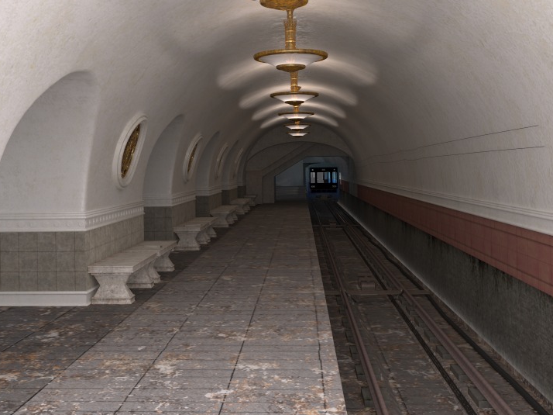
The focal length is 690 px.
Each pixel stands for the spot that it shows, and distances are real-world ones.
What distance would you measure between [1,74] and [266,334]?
145 inches

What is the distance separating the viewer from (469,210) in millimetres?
11302

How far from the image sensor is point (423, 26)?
8555mm

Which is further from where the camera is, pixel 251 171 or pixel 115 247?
pixel 251 171

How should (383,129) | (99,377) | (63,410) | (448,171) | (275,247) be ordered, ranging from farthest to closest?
(383,129), (275,247), (448,171), (99,377), (63,410)

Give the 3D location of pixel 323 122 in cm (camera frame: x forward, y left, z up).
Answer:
(3034, -207, 378)

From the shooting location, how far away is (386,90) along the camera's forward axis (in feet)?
46.1

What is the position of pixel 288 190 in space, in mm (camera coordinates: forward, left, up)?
(56818, -984, 1418)

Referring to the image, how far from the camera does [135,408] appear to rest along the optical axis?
512cm

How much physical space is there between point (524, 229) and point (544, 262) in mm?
740

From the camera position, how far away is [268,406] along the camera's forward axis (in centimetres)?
514

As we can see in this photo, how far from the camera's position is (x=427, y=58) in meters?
9.76

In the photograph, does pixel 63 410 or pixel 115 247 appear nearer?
pixel 63 410

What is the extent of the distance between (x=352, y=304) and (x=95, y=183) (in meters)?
6.61

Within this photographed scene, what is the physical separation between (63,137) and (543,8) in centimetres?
584

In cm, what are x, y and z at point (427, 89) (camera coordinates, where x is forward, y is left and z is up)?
(1126, -248, 194)

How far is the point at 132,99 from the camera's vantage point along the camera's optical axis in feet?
31.5

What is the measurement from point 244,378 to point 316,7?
565cm

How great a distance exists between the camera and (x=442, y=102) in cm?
1097

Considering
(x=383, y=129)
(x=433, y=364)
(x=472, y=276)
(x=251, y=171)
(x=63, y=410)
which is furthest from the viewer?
(x=251, y=171)

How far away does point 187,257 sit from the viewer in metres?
13.8

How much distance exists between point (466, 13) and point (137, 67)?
4.17 m

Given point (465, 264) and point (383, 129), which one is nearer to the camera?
point (465, 264)
